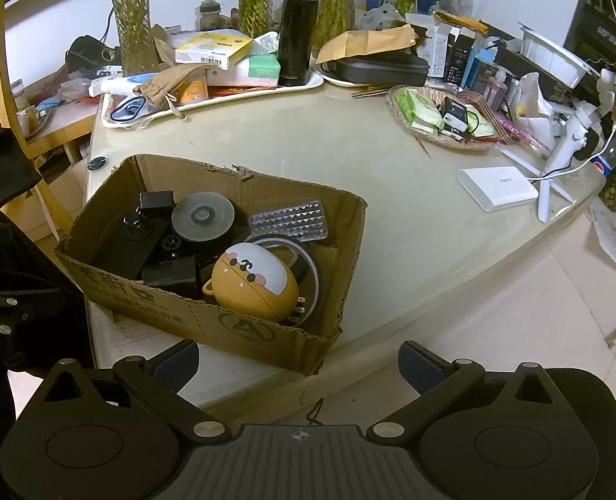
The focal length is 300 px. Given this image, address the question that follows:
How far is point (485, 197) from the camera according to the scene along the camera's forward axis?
38.2cm

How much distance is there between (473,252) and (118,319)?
39.6 centimetres

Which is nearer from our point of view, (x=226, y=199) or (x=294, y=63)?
(x=226, y=199)

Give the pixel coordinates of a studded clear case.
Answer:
[290,221]

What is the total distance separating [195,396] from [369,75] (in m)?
0.609

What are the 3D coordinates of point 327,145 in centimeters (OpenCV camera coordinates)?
(2.9, -15.3, 43.2)

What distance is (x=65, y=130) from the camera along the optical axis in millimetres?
590

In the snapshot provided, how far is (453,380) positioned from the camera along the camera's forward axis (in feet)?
0.247

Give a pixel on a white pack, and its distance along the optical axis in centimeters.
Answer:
(498, 188), 39.4 centimeters

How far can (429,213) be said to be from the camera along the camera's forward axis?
37.0cm

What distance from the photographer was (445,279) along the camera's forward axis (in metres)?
0.310

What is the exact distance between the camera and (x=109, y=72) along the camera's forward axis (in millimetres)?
575

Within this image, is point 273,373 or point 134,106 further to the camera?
point 134,106

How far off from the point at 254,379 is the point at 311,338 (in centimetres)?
8.7

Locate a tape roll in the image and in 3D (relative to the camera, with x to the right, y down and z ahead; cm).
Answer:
(310, 266), at (0.2, 1.4, 25.5)

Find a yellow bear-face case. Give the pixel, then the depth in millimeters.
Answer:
(255, 286), 198 millimeters

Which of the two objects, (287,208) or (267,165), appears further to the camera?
(267,165)

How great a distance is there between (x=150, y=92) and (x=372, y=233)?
39.5 cm

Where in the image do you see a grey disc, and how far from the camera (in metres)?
[203, 217], 0.261 metres

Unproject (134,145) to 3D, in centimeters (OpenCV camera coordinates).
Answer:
(-26.3, -16.4, 39.5)

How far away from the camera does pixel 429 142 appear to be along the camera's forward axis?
482mm

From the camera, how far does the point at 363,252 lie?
12.50 inches
